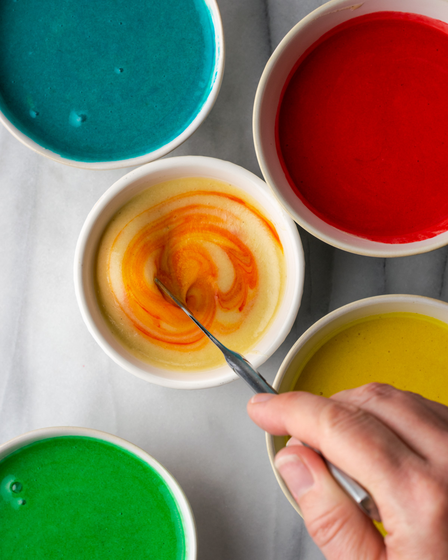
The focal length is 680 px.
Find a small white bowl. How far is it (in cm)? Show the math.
Location: (142, 184)
Edges: (74, 273), (303, 255)
Apparent size = √((303 − 74)² + (273 − 255)²) = 230 px
Actual size ≈ 12.2 cm
Depth = focal length × actual size / apparent size = 680 × 12.2 / 230 = 36.1 cm
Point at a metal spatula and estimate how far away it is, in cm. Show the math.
Location: (266, 387)
Edges: (155, 278), (379, 520)
Apparent size = √((379 − 155)² + (520 − 278)²) = 330 px
Actual size ≈ 14.4 cm
Depth = focal length × actual size / apparent size = 680 × 14.4 / 330 = 29.7 cm
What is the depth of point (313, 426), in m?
0.265
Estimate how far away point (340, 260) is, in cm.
39.1
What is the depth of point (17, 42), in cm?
36.5
